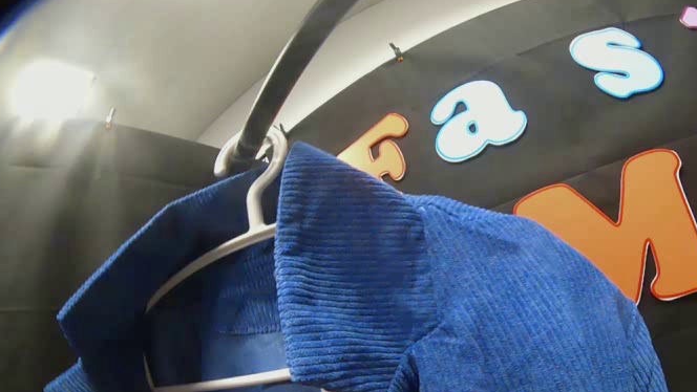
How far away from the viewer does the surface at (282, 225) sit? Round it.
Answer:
6 in
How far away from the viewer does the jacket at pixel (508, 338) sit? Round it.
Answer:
5 in
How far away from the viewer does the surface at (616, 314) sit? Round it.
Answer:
5 in
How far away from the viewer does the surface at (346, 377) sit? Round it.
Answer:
5 in
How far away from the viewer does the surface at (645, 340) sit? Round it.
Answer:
4 in
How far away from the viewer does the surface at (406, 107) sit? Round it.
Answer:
36 in
